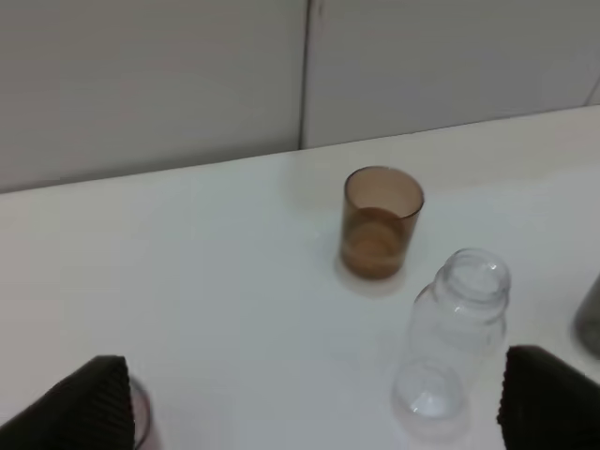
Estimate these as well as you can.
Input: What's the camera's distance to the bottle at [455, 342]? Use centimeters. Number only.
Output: 35.3
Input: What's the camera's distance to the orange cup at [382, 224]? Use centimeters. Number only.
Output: 45.9
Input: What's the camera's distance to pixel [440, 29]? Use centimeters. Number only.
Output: 59.6
